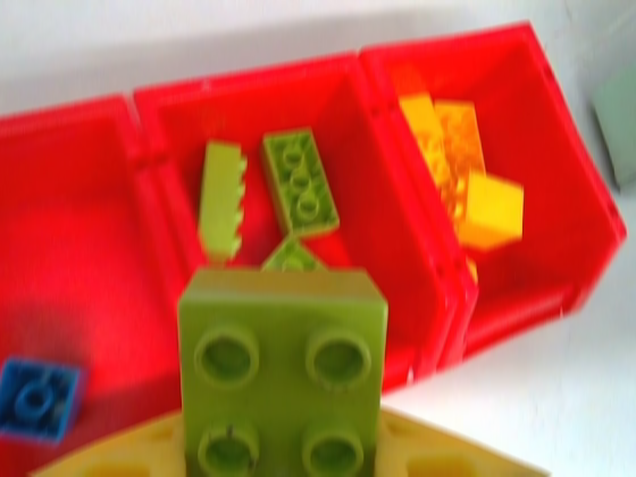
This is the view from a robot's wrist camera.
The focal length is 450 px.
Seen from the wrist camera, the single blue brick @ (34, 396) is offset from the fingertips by 11.1 cm to the left.
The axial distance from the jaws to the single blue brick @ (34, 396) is 8.6 cm.
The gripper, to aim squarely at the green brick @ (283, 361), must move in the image up.
